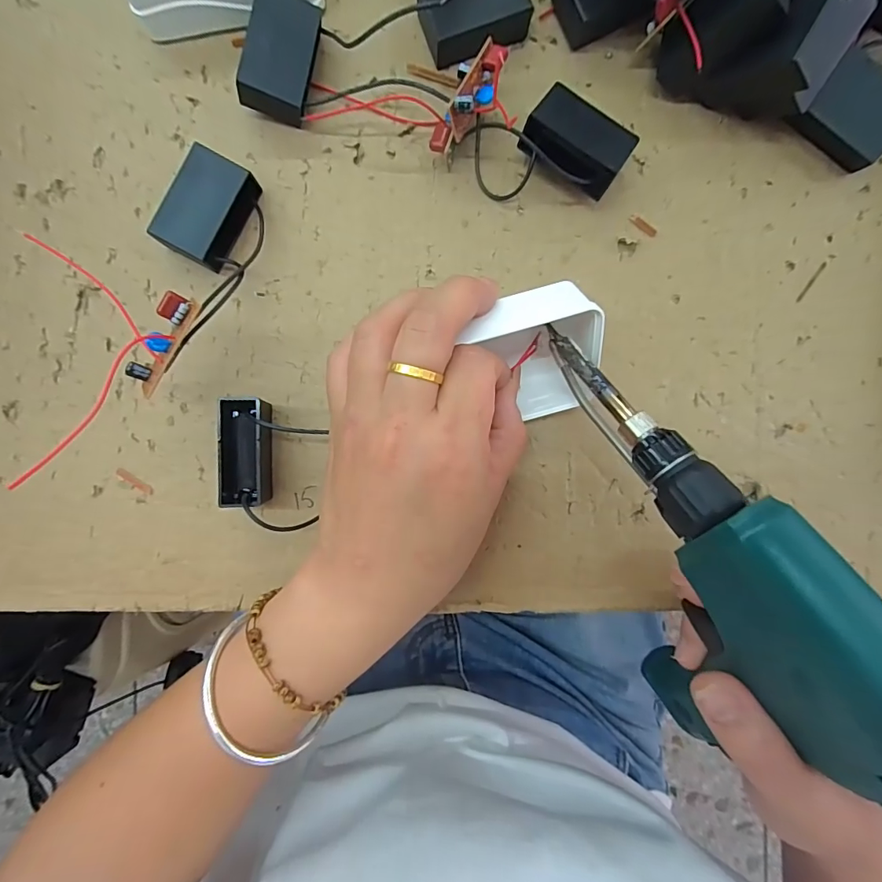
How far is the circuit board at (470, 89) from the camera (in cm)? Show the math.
Opposite edges: (506, 47), (444, 155)
Real span ≈ 5.9 cm
Span in the image = sqrt((506 - 444)^2 + (155 - 47)^2) = 125 px
Focal length ≈ 450 px
Distance from the camera = focal length * real span / span in the image = 450 * 5.9 / 125 = 21.2 cm
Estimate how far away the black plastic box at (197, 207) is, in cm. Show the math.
Opposite edges: (231, 160), (180, 254)
Real span ≈ 5.1 cm
Span in the image = sqrt((231 - 180)^2 + (254 - 160)^2) = 107 px
Distance from the camera = focal length * real span / span in the image = 450 * 5.1 / 107 = 21.4 cm
